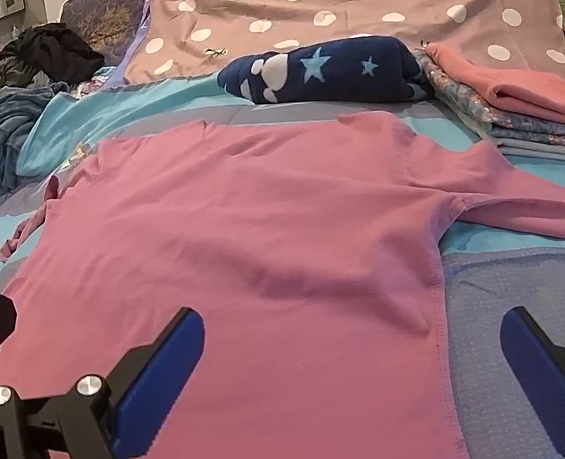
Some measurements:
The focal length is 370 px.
Prompt: is the point at x=408, y=243 more distant from the lens than the point at x=190, y=164
(Y/N)
Response: N

Prompt: Okay, the point at x=441, y=327 versus the point at x=338, y=212: which one's closer to the camera?
Response: point at x=441, y=327

Prompt: What's the distance to the point at x=283, y=177 from the camera position (millimeters)? Just the number.
Response: 336

Prompt: Checking: how far is the point at x=489, y=83 from my camera right now (millimeters)? Just the number.
Response: 330

Prompt: How far does the point at x=511, y=146 lie from the point of view of this shot (millimeters)? Just the number.
Response: 342

